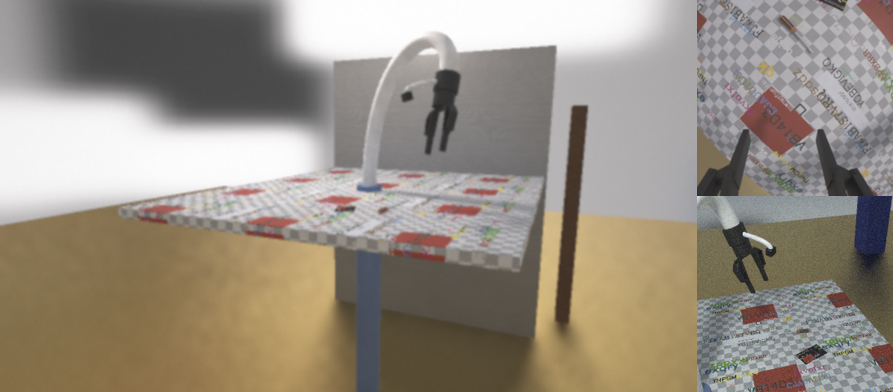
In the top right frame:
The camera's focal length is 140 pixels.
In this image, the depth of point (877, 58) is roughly 26 cm.
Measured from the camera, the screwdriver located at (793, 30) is 25 cm away.
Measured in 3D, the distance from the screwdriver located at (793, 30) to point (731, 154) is 34 cm.
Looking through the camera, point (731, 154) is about 34 cm away.
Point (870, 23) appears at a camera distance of 25 cm.
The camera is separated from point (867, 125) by 30 cm.
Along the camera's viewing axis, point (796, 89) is 29 cm out.
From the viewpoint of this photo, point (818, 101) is 29 cm away.
